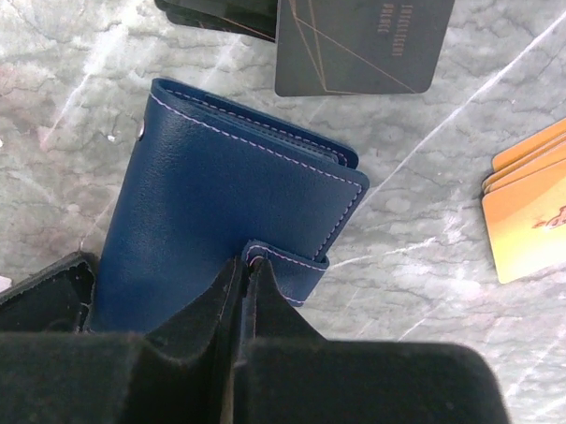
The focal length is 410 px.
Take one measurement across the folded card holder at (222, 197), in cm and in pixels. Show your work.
Real size ≈ 7.9 cm
Opposite edges: (118, 200), (328, 263)
Apparent size = √((328 − 118)² + (263 − 200)²) = 219 px
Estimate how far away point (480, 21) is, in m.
0.120
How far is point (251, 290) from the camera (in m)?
0.107
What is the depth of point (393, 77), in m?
0.125
